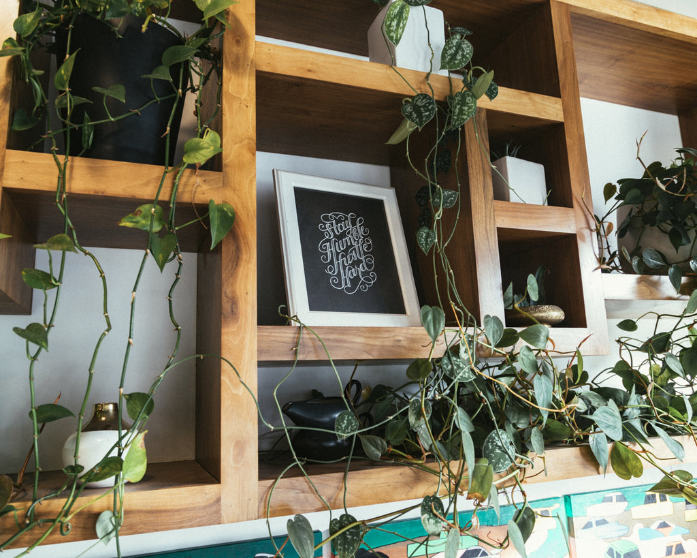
Input: will need to grip the framed print located at (344, 253), how wide is it
Output: About 0.25m across.
Input: will need to grip the black planter located at (127, 72), how wide is it
Output: About 0.22m across.
Input: will need to grip the white ceramic planter located at (519, 181), how wide is it
Output: About 0.08m across.
Input: Check the length of the white ceramic vase located at (95, 441).
Output: I make the white ceramic vase located at (95, 441) about 0.12m.
Input: What is the depth value of the framed print located at (344, 253)?
Output: Maybe 1.33m.
Input: Quick one: depth of the white ceramic planter located at (519, 181)?
Output: It's 1.39m away.
Input: Looking at this photo, what's the depth of the black planter located at (127, 72)?
Output: The depth is 1.10m.
Input: From this vantage point, how far off is the white ceramic vase located at (95, 441)?
Output: Looks like 1.03m.
